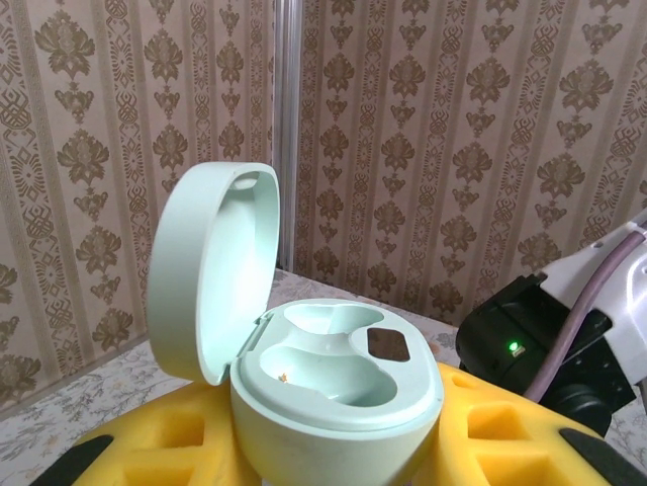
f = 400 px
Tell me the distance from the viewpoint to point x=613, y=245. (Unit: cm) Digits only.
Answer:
22.3
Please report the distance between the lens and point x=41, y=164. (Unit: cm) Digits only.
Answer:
48.6
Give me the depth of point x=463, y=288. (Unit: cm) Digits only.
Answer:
76.8
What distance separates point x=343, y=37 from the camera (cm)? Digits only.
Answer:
75.1
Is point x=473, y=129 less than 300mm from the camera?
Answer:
Nope
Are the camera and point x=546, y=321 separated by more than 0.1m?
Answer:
Yep
